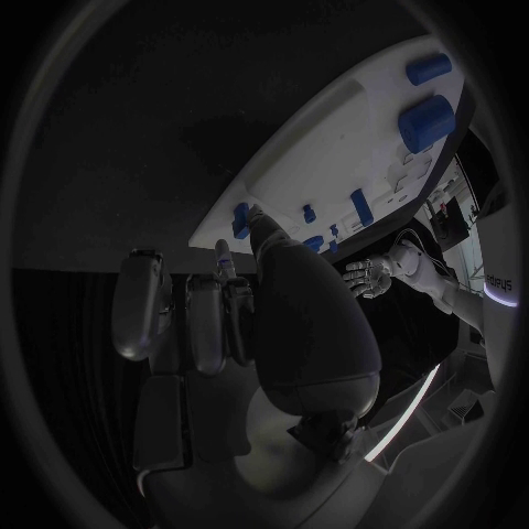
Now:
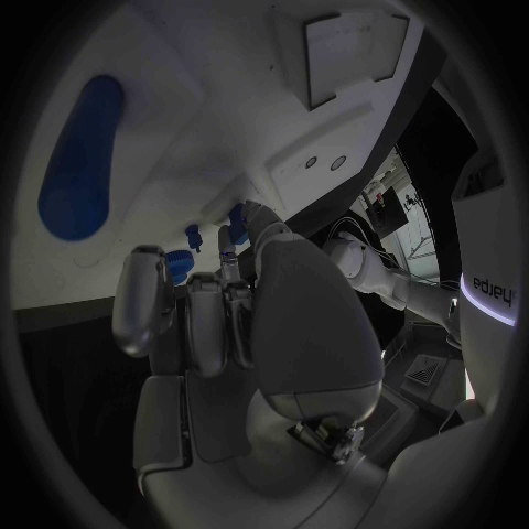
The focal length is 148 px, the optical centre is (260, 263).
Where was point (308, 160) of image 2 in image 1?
[388, 200]
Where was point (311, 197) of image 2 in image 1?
[386, 214]
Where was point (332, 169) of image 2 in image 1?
[399, 201]
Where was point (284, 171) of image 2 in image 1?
[379, 205]
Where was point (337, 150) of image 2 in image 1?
[402, 194]
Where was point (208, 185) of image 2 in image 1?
[351, 209]
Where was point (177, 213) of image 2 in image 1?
[335, 218]
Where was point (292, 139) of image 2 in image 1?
[384, 193]
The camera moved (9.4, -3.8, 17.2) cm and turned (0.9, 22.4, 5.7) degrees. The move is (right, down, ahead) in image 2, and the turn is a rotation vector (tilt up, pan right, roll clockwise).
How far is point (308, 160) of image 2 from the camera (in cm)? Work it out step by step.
Same point in image 1: (388, 200)
Lens distortion: too large to triangulate
Depth by eye ≈ 12.0 cm
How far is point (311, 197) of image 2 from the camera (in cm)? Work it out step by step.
Same point in image 1: (386, 214)
Lens distortion: too large to triangulate
Depth by eye ≈ 21.9 cm
